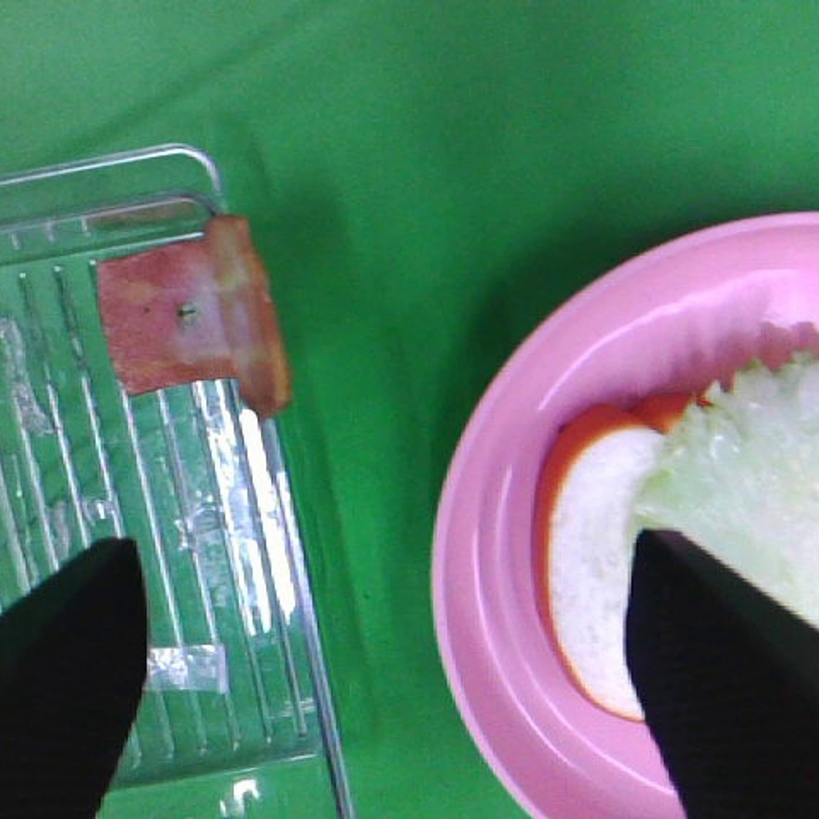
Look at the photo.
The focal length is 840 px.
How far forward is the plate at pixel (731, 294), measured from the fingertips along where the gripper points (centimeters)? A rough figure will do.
14
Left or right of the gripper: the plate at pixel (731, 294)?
right
